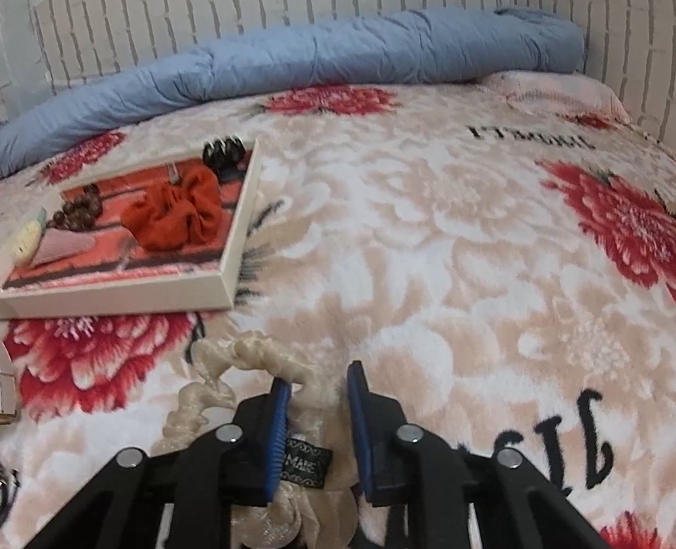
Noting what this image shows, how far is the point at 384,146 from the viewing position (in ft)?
1.283

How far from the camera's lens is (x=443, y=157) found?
1.217 feet

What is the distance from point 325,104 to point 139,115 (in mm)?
482

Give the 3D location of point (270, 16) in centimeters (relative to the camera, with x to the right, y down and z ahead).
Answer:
(-21.2, -88.4, 86.3)

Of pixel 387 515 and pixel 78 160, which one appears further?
pixel 78 160

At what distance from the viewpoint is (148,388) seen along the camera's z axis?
0.178 m

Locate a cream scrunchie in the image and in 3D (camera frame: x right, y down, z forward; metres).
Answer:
(252, 355), at (-0.031, 0.029, 0.115)

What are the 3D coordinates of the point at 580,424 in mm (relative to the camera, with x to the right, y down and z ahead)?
(141, 84, 138)

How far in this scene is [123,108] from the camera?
62.3 centimetres

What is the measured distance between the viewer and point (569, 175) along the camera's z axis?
1.155ft

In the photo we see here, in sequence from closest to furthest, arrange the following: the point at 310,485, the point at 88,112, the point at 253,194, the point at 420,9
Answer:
the point at 310,485, the point at 253,194, the point at 88,112, the point at 420,9

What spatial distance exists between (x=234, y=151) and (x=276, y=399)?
1.063ft

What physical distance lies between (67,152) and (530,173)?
1.012m

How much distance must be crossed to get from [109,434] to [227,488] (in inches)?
6.12

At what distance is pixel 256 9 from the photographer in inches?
32.93

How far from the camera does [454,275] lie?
229 mm

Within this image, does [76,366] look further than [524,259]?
No

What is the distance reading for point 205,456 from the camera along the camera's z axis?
2.51 inches
